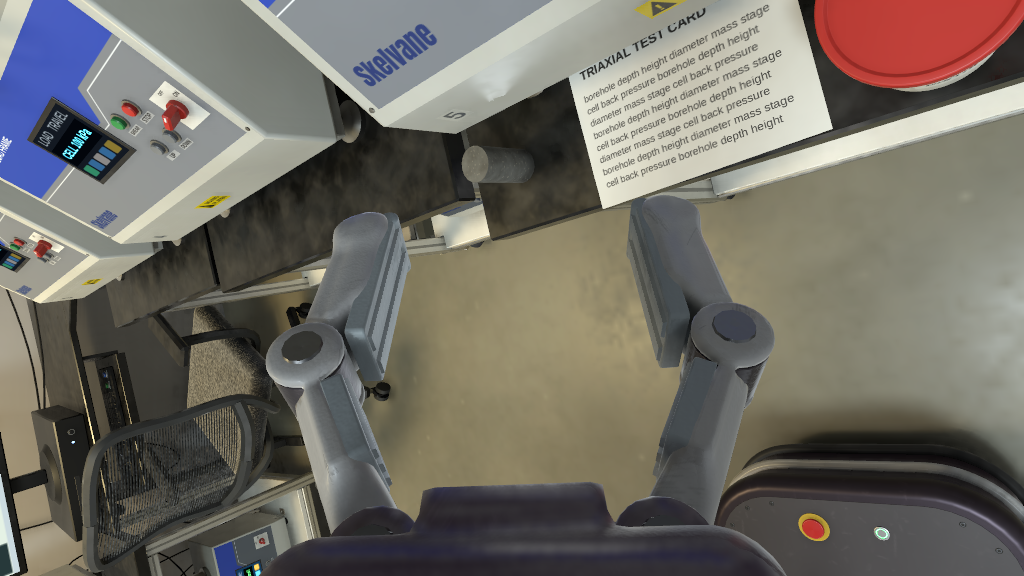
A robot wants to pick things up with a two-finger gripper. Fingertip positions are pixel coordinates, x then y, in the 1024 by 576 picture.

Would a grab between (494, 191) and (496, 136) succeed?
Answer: Yes

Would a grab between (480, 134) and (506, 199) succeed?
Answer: Yes

